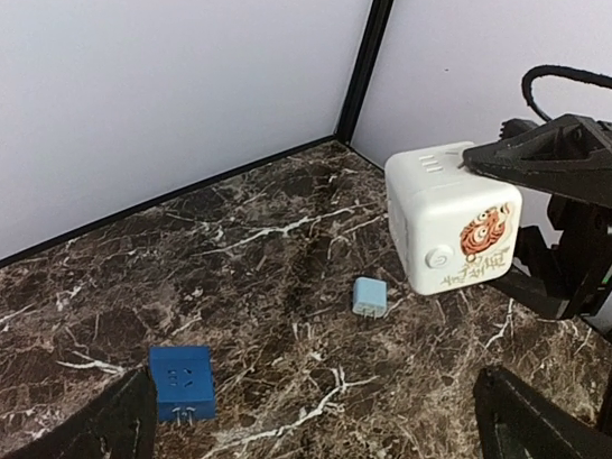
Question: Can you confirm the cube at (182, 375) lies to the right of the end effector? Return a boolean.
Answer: false

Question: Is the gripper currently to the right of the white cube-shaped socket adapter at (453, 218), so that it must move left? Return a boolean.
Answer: false

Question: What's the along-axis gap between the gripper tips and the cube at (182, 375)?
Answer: To be level with the cube at (182, 375), the gripper must still advance 6.0 inches.

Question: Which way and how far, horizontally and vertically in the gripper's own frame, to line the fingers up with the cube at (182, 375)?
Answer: To line the gripper up with the cube at (182, 375) in its own frame, it should move 4.8 inches to the left and 7.6 inches down.

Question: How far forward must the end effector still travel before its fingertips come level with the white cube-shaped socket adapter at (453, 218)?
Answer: The forward offset of the white cube-shaped socket adapter at (453, 218) from the gripper's fingertips along the tool axis is 3.2 inches.

